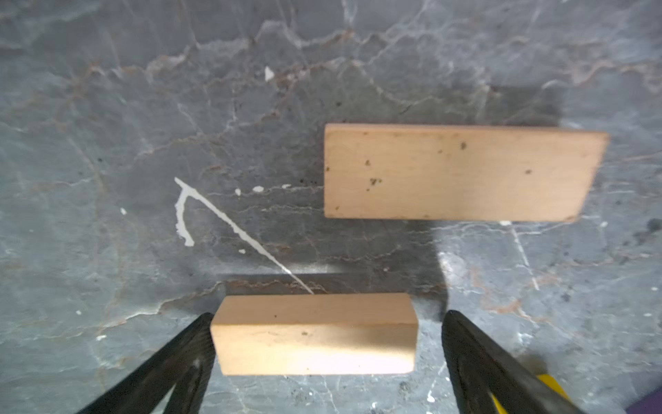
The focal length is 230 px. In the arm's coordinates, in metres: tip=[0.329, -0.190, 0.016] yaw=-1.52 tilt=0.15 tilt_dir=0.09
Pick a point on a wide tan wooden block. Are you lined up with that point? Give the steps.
Wide tan wooden block: pixel (274, 334)
Where the gripper would land: (328, 330)
Error right in the picture ≈ -0.020 m
Error up in the picture ≈ 0.009 m
Picture right, in the arm's axes = (cos(yaw), sin(yaw)) = (cos(-1.52), sin(-1.52)) = (0.051, -0.999)
Picture up, in the arm's axes = (-sin(yaw), cos(yaw)) = (0.999, 0.051)
Move = error right * picture right + error up * picture up = -0.020 * (0.051, -0.999) + 0.009 * (0.999, 0.051) = (0.008, 0.020) m
Goal = tip + move = (0.329, -0.190) + (0.008, 0.020) = (0.337, -0.170) m
Length of the move = sqrt(0.008^2 + 0.020^2) = 0.022 m
Lined up (within 0.02 m)? 0.022 >= 0.02, so no
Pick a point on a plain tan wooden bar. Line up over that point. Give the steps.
Plain tan wooden bar: pixel (398, 171)
Where the gripper would land: (328, 330)
Error right in the picture ≈ 0.019 m
Error up in the picture ≈ 0.064 m
Picture right, in the arm's axes = (cos(yaw), sin(yaw)) = (cos(-1.52), sin(-1.52)) = (0.051, -0.999)
Picture up, in the arm's axes = (-sin(yaw), cos(yaw)) = (0.999, 0.051)
Move = error right * picture right + error up * picture up = 0.019 * (0.051, -0.999) + 0.064 * (0.999, 0.051) = (0.065, -0.016) m
Goal = tip + move = (0.329, -0.190) + (0.065, -0.016) = (0.394, -0.206) m
Length of the move = sqrt(0.065^2 + (-0.016)^2) = 0.067 m
Lined up already (within 0.02 m)? 0.067 >= 0.02, so no
